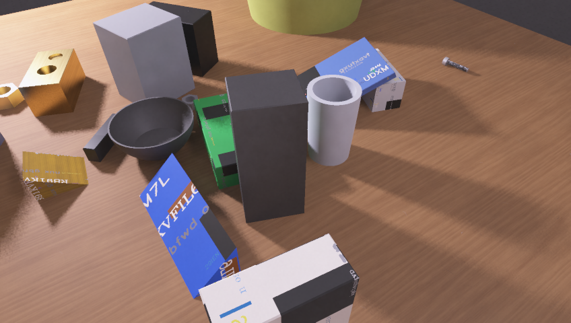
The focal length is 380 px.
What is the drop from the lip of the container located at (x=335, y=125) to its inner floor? ~74 millimetres
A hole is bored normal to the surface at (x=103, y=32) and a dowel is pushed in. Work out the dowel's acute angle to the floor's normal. ~89°
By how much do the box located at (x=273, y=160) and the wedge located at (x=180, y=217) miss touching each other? ~27 millimetres
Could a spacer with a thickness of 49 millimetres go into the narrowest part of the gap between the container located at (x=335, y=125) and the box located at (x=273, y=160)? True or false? False
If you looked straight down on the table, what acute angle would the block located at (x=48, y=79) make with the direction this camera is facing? ~11°
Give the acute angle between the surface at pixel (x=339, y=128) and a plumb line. ~3°
